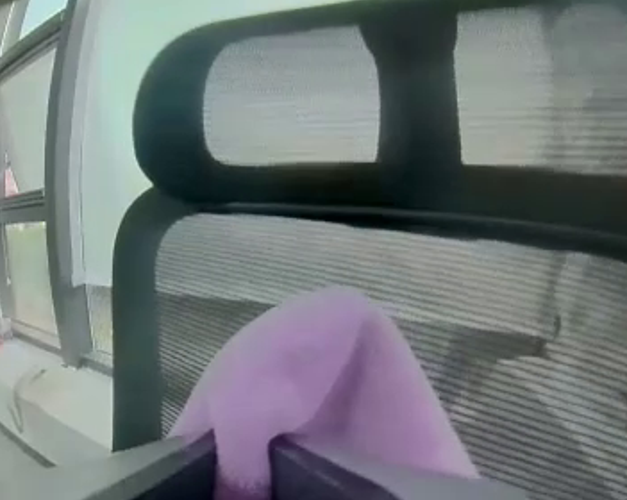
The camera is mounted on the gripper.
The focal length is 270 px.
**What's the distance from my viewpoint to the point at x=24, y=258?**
926 millimeters

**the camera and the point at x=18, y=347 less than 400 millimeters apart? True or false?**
false

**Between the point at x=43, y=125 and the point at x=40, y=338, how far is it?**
1072 millimeters

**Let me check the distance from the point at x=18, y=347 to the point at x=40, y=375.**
431 millimeters

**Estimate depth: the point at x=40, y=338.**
820 millimeters

